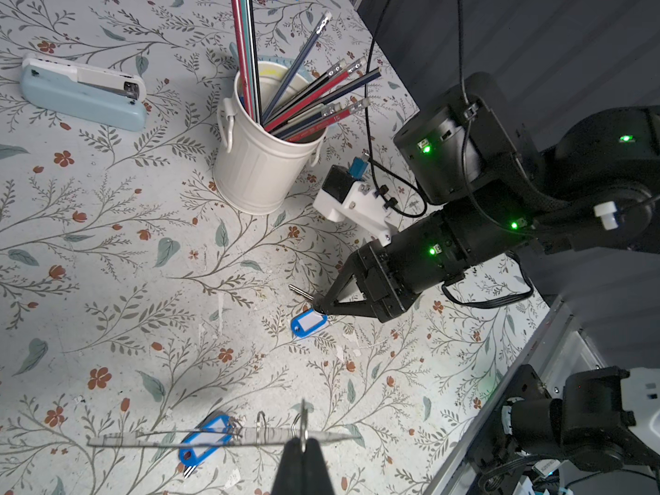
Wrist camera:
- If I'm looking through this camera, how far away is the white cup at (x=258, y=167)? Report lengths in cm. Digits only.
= 30.5
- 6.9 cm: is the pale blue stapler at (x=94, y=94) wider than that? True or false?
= false
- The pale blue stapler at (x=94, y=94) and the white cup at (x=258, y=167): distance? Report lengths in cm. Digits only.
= 17.6
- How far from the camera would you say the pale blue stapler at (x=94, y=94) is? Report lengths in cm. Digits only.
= 30.7
